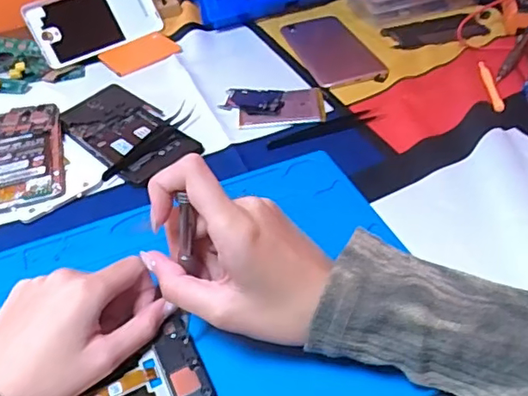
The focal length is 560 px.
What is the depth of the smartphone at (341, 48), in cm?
61.1
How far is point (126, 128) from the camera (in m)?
0.512
